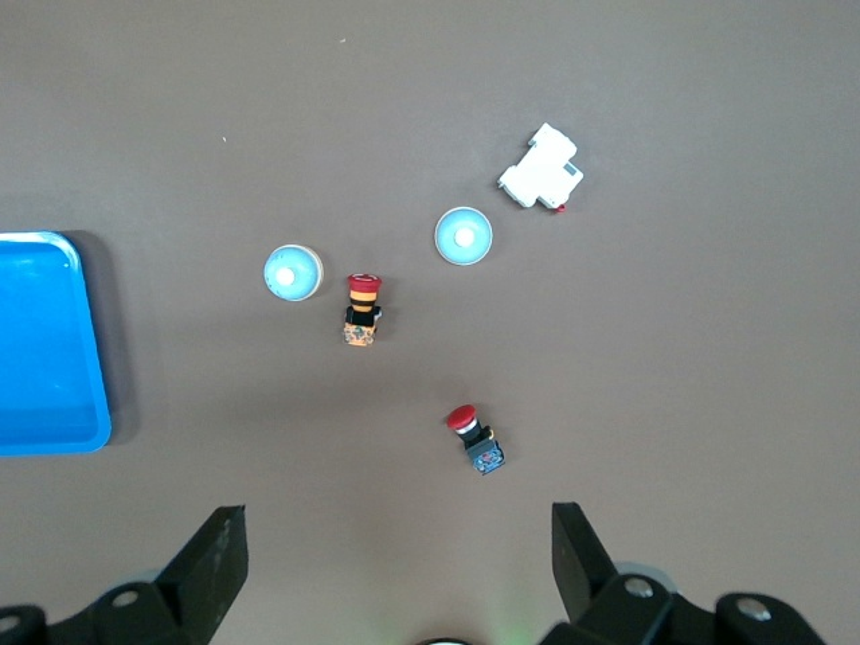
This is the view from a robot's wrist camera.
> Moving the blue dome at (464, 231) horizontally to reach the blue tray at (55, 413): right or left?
left
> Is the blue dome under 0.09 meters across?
yes
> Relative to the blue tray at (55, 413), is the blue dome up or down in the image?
up
